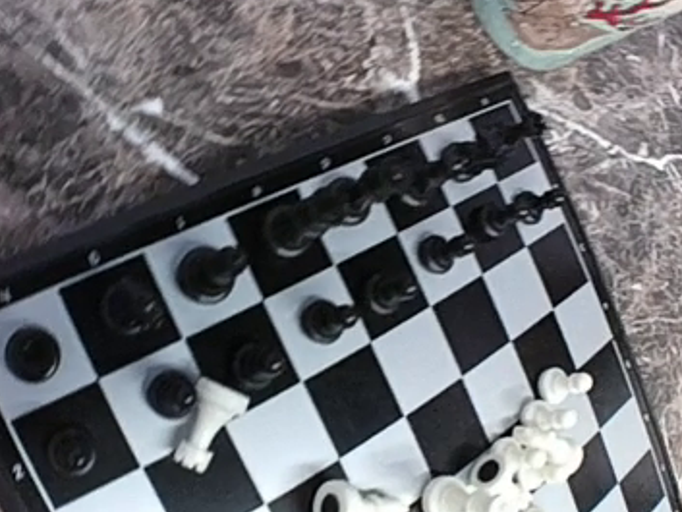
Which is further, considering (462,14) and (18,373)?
(462,14)

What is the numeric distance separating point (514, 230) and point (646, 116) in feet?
0.577

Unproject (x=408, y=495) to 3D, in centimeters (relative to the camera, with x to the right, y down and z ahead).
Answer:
(2.7, 9.1, 24.1)

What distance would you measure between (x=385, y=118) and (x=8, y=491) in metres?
0.200

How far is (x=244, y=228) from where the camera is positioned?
231mm

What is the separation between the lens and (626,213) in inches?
14.28

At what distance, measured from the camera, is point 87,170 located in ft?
0.739

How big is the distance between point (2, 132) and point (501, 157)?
0.203 meters

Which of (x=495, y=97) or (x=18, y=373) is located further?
(x=495, y=97)

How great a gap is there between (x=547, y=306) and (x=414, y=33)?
144mm

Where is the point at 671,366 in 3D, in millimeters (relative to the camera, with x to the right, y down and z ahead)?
(197, 65, 359)

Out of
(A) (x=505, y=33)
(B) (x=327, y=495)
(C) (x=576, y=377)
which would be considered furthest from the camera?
(A) (x=505, y=33)

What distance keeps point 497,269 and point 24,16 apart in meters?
0.221

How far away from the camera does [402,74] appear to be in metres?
0.302

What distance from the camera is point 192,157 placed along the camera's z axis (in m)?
0.245

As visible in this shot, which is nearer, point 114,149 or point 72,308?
point 72,308

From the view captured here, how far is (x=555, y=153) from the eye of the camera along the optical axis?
13.49 inches

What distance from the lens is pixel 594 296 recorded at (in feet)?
1.020

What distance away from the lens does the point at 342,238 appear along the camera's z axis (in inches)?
9.83

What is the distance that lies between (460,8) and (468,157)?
0.111 meters

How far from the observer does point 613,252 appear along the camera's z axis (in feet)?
1.148

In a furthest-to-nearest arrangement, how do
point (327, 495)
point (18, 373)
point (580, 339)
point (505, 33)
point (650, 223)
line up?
point (650, 223), point (505, 33), point (580, 339), point (327, 495), point (18, 373)

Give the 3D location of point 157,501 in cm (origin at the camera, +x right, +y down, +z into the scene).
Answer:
(-5.8, 8.0, 19.9)
